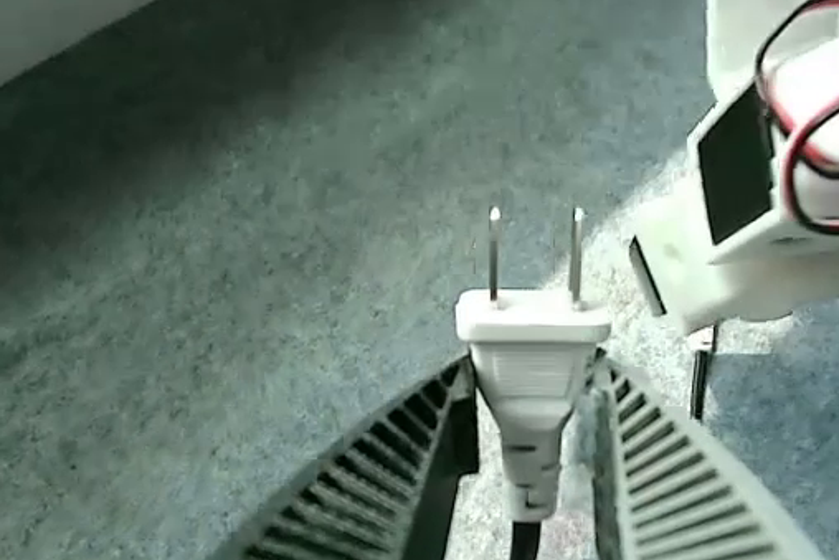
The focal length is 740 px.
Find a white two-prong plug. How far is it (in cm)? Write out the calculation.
Position in the image: (534, 341)
Opposite edges: (477, 375), (600, 343)
Size in pixels = √((600 − 477)² + (375 − 343)²) = 127 px
Real size ≈ 2.0 cm
Distance from the camera = focal length × real size / size in pixels = 740 × 2.0 / 127 = 11.7 cm
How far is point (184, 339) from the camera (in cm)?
31.3
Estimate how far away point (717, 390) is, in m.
0.321
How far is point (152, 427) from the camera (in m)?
0.294
